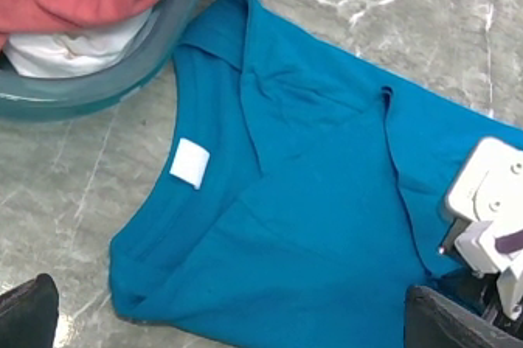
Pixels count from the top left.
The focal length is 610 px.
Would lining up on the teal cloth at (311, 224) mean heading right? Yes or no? yes
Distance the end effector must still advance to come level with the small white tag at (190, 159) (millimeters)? approximately 196 mm
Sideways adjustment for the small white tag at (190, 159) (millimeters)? left by 36 mm
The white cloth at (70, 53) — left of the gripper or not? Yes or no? yes
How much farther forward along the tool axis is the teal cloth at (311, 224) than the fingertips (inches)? approximately 7.1 in
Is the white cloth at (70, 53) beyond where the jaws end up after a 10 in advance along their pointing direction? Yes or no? no
